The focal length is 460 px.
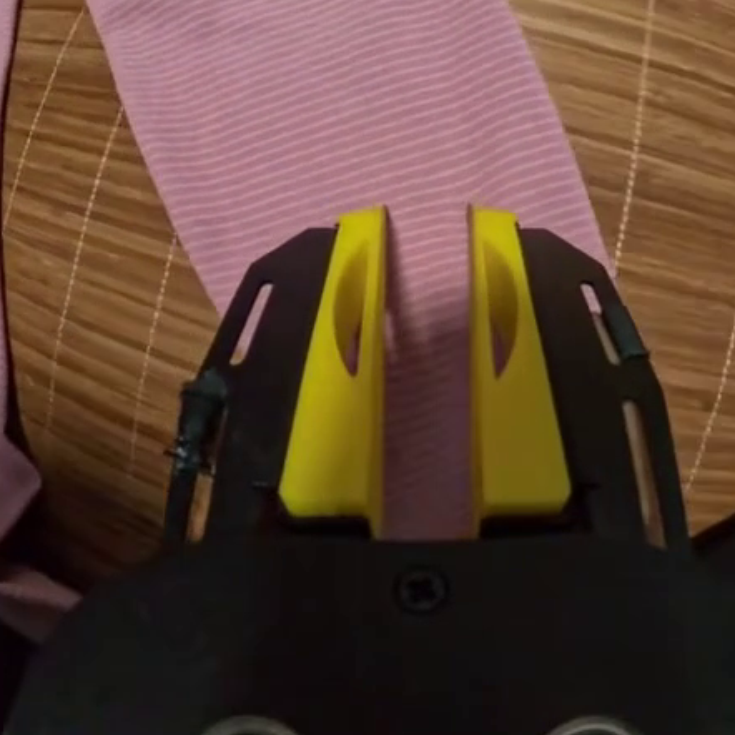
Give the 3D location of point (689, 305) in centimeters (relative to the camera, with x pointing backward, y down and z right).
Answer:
(-17.1, -2.0, 13.9)

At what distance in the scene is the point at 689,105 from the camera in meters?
0.153

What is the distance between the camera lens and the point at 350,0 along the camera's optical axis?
160mm

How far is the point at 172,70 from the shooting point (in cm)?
18.0

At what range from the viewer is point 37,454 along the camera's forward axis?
242mm

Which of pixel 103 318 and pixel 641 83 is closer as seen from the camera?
pixel 641 83

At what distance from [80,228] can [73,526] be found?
0.557ft

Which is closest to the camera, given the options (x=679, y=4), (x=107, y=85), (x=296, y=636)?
(x=296, y=636)

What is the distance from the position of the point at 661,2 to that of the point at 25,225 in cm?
36.2

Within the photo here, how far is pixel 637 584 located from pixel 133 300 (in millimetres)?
227

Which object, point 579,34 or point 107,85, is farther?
point 107,85

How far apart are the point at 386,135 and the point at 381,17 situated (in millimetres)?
57

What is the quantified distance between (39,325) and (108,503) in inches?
4.02

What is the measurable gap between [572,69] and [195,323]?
0.209 m

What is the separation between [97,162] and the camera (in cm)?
20.6

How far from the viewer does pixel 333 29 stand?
0.164 metres

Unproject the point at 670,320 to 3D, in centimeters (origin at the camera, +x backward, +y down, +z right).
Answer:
(-17.3, -1.4, 13.0)

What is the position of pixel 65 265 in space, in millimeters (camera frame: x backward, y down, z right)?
(-218, -44, -162)

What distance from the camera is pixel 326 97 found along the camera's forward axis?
6.70 inches

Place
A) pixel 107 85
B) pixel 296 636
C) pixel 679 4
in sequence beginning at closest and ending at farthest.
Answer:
pixel 296 636 → pixel 679 4 → pixel 107 85

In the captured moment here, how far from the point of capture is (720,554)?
0.623ft

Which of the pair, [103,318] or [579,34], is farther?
[103,318]

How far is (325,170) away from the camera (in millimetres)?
176
